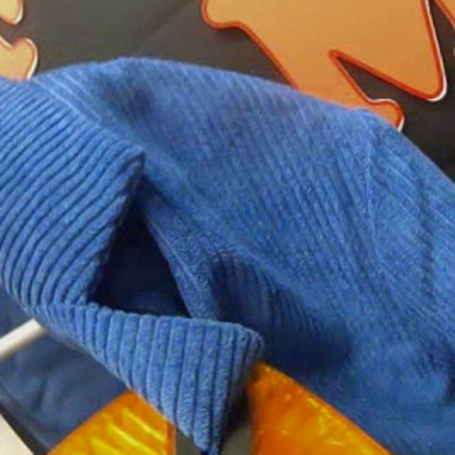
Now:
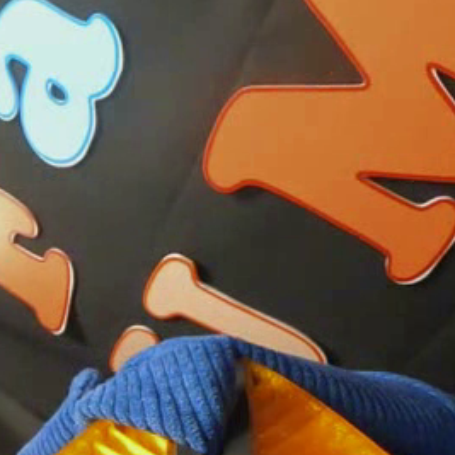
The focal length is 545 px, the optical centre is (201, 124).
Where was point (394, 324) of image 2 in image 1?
hidden
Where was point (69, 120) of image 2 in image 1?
out of view
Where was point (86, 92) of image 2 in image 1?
out of view
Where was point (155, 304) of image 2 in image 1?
hidden
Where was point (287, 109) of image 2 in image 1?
out of view
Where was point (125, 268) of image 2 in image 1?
hidden
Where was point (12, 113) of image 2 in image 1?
out of view
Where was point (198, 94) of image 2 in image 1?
out of view
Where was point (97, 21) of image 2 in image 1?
out of view
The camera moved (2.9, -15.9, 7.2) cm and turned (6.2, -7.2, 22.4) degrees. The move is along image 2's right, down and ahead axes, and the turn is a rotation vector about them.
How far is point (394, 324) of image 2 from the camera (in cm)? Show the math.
In image 1: hidden, so can't triangulate
Depth: about 58.6 cm
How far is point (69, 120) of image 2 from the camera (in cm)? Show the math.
In image 1: out of view, so can't triangulate
Depth: about 72.0 cm
